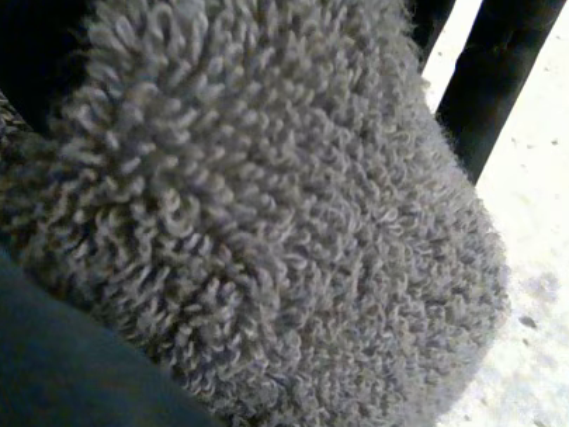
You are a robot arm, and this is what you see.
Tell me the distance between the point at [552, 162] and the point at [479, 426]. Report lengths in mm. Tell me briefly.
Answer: Best guess: 234 mm.
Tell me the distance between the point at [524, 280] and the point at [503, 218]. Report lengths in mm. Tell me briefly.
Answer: Best guess: 55 mm.
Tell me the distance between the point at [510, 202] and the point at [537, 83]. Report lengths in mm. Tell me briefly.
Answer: Best guess: 115 mm.
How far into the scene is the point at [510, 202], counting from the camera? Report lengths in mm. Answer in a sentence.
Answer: It's roughly 488 mm from the lens.
